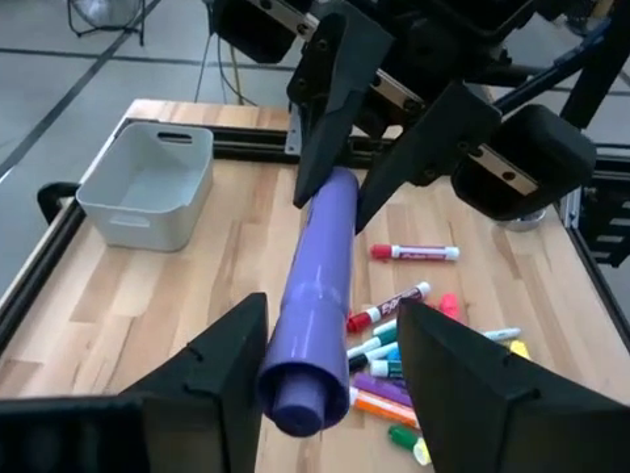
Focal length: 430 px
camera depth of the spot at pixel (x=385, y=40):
6.7 inches
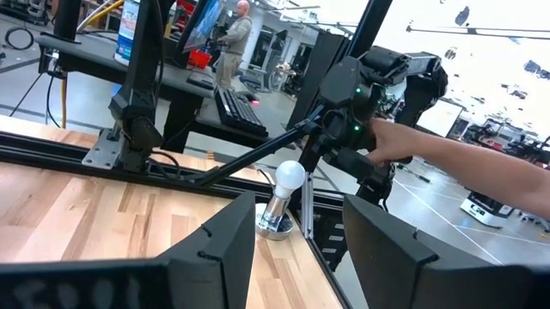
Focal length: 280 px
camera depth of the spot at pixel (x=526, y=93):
152.8 inches
